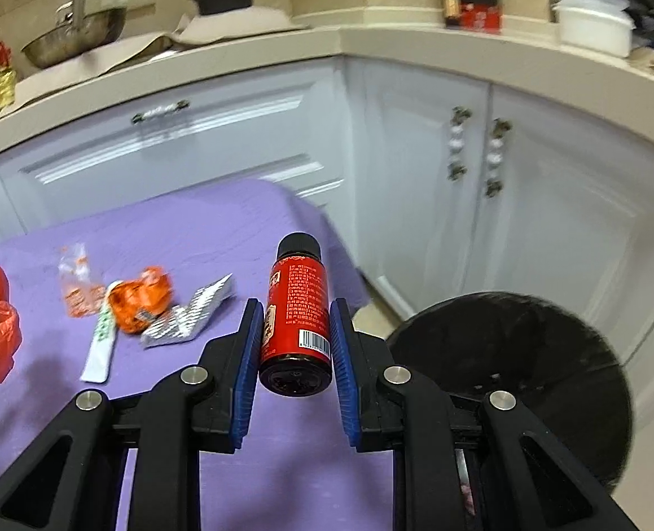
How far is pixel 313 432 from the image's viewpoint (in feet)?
0.603

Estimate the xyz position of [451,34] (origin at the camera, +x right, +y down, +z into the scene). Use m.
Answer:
(0.178, -0.306, 0.378)

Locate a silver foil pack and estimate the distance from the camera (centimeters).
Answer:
(189, 316), 23.5 centimeters

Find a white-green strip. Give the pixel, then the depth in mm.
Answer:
(102,339), 223 mm

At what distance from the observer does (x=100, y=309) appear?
0.260 meters

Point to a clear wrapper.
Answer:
(79,282)

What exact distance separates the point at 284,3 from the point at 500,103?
100.3 cm

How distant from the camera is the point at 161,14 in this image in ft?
2.694

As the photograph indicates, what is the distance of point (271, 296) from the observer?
0.127m

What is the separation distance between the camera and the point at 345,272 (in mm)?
589

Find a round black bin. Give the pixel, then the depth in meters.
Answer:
(517, 367), 0.369 meters

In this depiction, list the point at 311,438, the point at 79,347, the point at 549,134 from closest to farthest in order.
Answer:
1. the point at 311,438
2. the point at 79,347
3. the point at 549,134

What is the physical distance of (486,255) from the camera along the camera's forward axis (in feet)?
1.773

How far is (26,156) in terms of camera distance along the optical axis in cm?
47.1

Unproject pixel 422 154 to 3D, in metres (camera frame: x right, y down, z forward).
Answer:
(0.176, -0.197, 0.593)

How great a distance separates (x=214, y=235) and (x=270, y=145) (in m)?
0.442

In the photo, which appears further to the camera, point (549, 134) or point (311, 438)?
point (549, 134)

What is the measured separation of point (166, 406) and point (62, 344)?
0.835 feet

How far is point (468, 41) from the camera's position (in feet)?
1.179

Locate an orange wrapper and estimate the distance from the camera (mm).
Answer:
(141, 299), 226 mm

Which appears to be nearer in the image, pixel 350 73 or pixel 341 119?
pixel 350 73

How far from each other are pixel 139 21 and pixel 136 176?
0.669 meters

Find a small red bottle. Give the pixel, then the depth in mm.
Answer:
[299, 311], 115 mm
